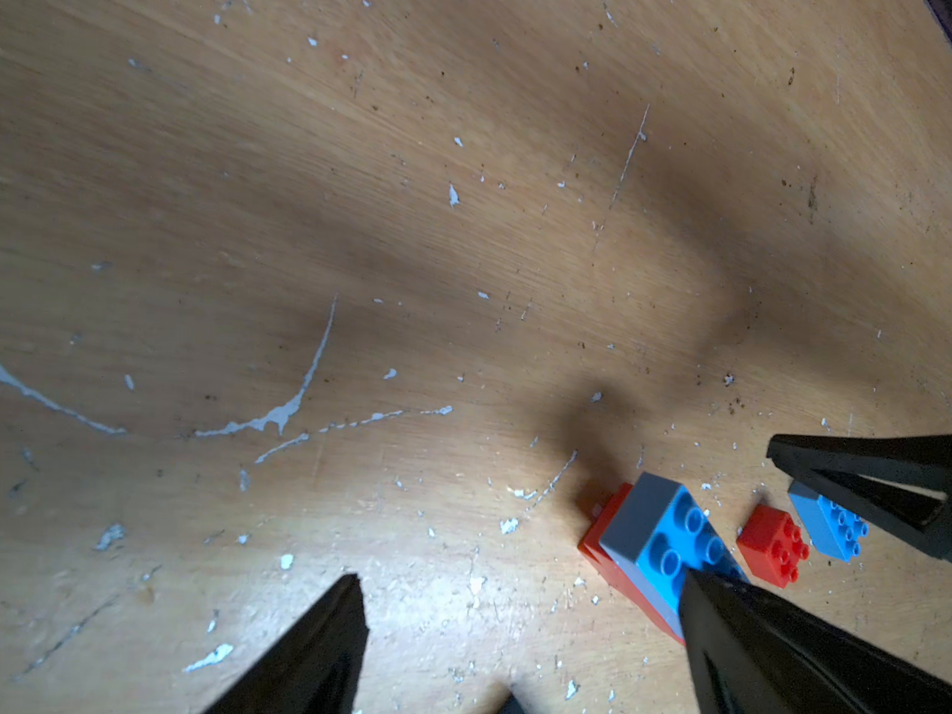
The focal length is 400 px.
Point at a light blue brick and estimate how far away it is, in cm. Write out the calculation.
Pixel: (836, 530)
Edges: (795, 508), (861, 547)
Span in pixels = sqrt((861 - 795)^2 + (547 - 508)^2) = 77 px
Actual span: about 5.5 cm
Distance from the camera = focal length * actual span / span in pixels = 400 * 5.5 / 77 = 28.6 cm
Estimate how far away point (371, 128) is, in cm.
14.7
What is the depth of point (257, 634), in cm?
13.3
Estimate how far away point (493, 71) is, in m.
0.170
